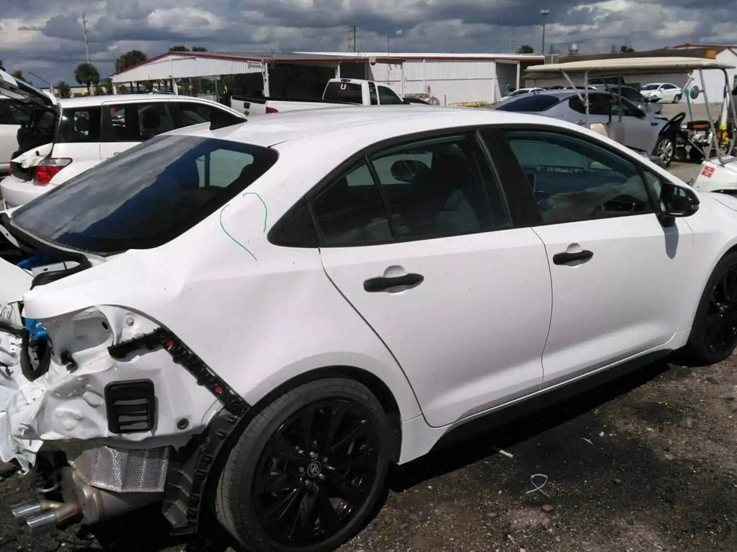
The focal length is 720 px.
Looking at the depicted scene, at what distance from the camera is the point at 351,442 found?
2.82 meters

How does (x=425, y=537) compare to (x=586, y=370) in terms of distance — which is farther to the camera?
(x=586, y=370)

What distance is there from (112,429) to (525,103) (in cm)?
1339

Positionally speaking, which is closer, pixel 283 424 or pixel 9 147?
pixel 283 424

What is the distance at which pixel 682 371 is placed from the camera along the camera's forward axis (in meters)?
4.70

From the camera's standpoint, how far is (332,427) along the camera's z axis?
8.97 feet

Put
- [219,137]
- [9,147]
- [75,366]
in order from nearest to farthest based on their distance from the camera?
[75,366], [219,137], [9,147]

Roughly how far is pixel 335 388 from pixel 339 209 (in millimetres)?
707

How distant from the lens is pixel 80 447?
2.41m

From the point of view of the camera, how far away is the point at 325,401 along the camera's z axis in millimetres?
2676

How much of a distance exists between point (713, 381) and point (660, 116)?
12135mm

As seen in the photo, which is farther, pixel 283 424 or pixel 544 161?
pixel 544 161

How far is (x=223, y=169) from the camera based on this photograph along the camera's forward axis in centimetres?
290

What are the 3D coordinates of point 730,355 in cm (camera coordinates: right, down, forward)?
(242, 53, 486)

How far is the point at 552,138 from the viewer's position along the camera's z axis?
3.70 m

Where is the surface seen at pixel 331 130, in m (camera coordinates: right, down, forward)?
(-0.15, -0.61, 3.04)

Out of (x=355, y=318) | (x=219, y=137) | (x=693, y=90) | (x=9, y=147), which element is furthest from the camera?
(x=9, y=147)

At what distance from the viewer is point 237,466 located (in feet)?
8.22

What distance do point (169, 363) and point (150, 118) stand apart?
8332 millimetres

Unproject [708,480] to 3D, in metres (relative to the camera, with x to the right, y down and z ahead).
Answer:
(1.62, 0.98, 3.45)

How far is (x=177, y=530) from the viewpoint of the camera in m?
2.52

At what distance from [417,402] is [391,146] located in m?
1.09

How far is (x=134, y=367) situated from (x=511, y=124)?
2130mm
